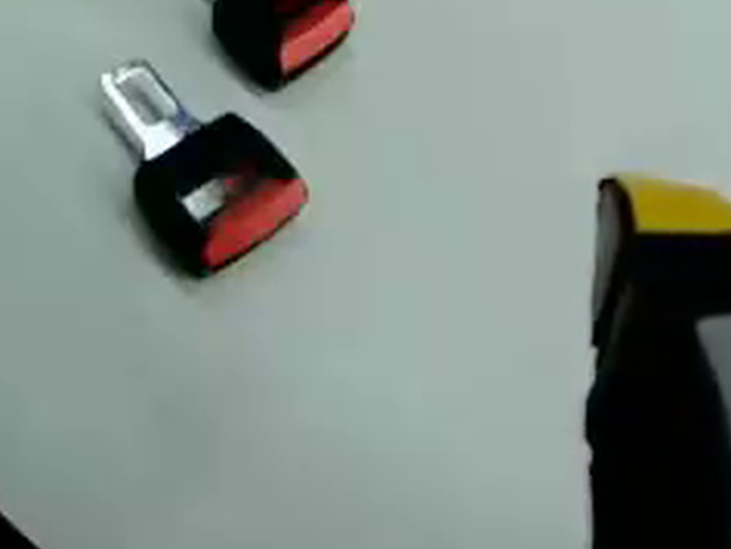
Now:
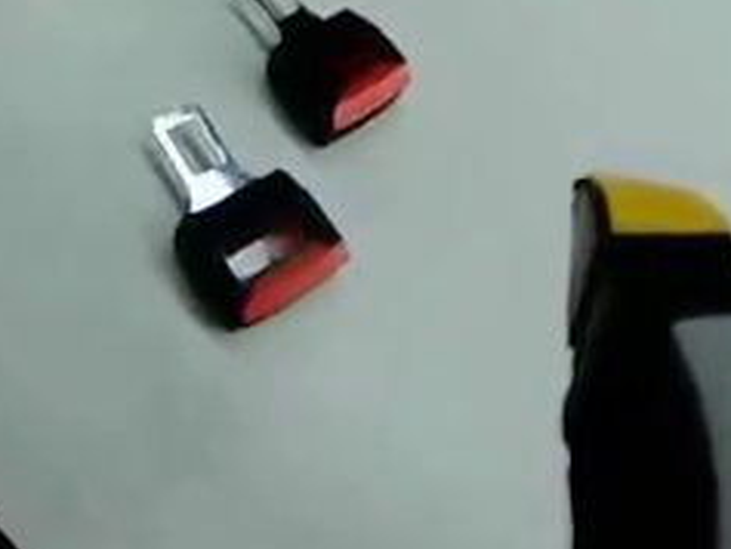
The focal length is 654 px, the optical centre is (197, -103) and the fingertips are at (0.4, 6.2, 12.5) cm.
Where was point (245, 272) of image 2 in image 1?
[201, 212]
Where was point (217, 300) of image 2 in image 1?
[179, 245]
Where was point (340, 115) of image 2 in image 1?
[287, 57]
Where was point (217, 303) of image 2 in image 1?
[179, 248]
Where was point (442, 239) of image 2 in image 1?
[405, 173]
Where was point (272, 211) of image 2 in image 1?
[228, 153]
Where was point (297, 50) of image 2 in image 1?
out of view
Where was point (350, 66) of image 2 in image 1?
[291, 8]
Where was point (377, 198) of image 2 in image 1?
[332, 134]
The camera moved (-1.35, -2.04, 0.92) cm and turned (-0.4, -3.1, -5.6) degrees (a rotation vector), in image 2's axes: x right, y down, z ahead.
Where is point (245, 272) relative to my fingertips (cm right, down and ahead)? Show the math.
Same point in image 1: (201, 212)
Lens distortion: too large to triangulate
Depth ≈ 18.8 cm
Right of the camera ≈ 1.5 cm
Down from the camera ≈ 12.3 cm
From the fingertips = (right, down, depth) - fingertips = (1.5, 12.3, 18.8) - (0.4, 6.2, 12.5) = (1.1, 6.1, 6.3) cm
Between the fingers? no
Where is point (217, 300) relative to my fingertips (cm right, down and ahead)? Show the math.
Same point in image 1: (179, 245)
Lens distortion: too large to triangulate
Depth ≈ 19.2 cm
Right of the camera ≈ 0.7 cm
Down from the camera ≈ 13.7 cm
From the fingertips = (right, down, depth) - fingertips = (0.7, 13.7, 19.2) - (0.4, 6.2, 12.5) = (0.3, 7.5, 6.7) cm
Between the fingers? no
